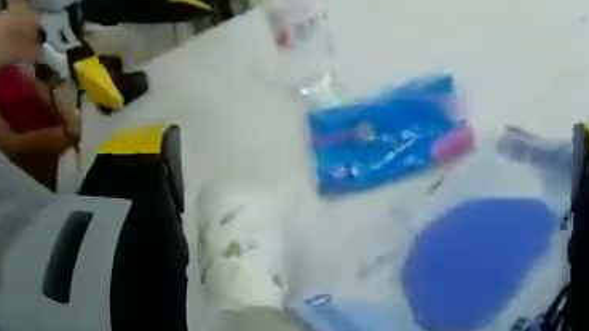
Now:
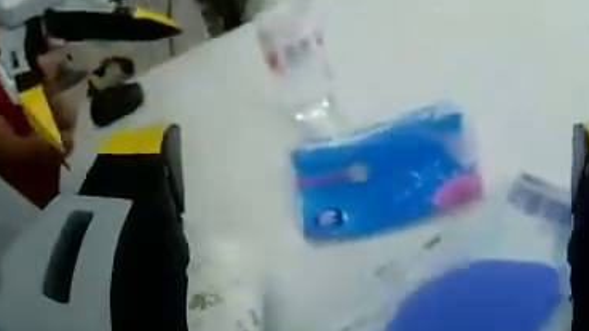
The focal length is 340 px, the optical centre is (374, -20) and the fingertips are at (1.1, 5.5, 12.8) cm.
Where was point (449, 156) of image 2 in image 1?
[442, 114]
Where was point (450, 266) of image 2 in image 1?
[453, 205]
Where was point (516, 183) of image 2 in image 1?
[503, 134]
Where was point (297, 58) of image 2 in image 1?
[306, 34]
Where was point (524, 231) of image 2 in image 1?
[513, 173]
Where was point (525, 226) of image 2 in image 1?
[514, 169]
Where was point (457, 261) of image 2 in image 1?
[458, 201]
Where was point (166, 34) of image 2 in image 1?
[195, 16]
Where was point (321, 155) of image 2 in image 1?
[332, 116]
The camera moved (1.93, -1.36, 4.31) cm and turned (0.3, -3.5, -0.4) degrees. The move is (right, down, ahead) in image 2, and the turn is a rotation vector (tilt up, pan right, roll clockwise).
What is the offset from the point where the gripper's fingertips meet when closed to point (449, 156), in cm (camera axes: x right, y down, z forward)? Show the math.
In image 1: (442, 114)
Lens distortion: too large to triangulate
Depth by eye ~ 21.7 cm
Right of the camera ~ 5.4 cm
Down from the camera ~ 12.6 cm
Offset = (right, down, depth) - fingertips = (5.4, 12.6, 21.7) - (1.1, 5.5, 12.8) = (4.3, 7.1, 8.9) cm
Between the fingers? no
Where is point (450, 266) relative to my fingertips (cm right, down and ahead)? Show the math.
In image 1: (453, 205)
Lens distortion: too large to triangulate
Depth by eye ~ 14.3 cm
Right of the camera ~ 4.5 cm
Down from the camera ~ 16.8 cm
Offset = (right, down, depth) - fingertips = (4.5, 16.8, 14.3) - (1.1, 5.5, 12.8) = (3.4, 11.3, 1.5) cm
Between the fingers? no
